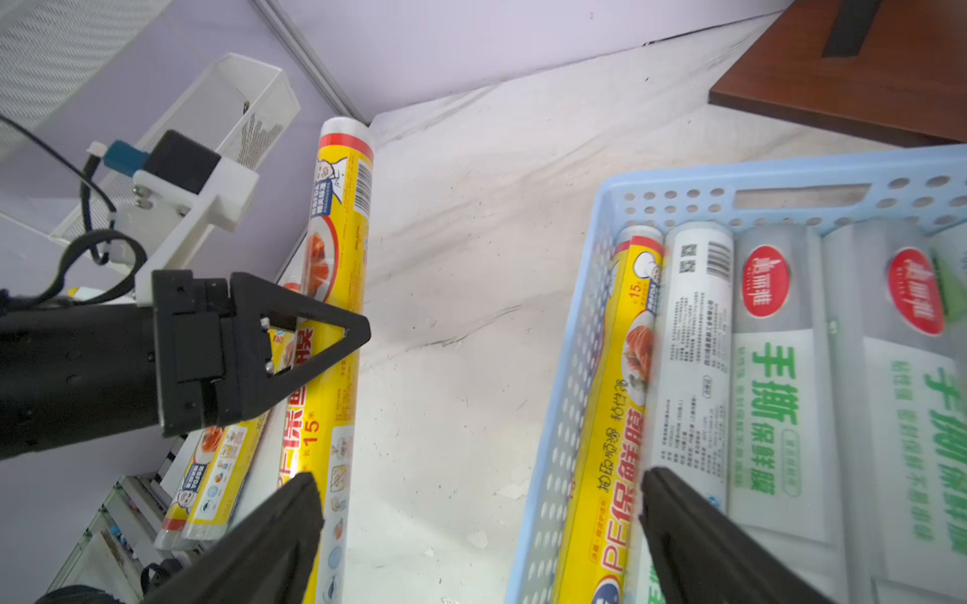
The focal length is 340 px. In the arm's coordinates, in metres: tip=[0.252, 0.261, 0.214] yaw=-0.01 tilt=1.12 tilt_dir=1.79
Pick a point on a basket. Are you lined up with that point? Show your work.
Basket: at (790, 194)
Spot straight below the gripper: (587, 521)
Error right in the image: about 0.176 m
Error up in the image: about 0.180 m
Image right, in the arm's axes = (cos(yaw), sin(yaw)) = (cos(-0.01), sin(-0.01)) = (1.000, -0.010)
Image up, in the arm's axes = (-sin(yaw), cos(yaw)) = (0.010, 1.000)
Move = error right * image right + error up * image up = 0.176 * (1.000, -0.010) + 0.180 * (0.010, 1.000) = (0.178, 0.178) m
New position = tip + move = (0.252, 0.261) + (0.178, 0.178) = (0.430, 0.439) m
Length of the move = sqrt(0.178^2 + 0.178^2) = 0.252 m
Lined up (within 0.02 m)? 0.252 >= 0.02, so no
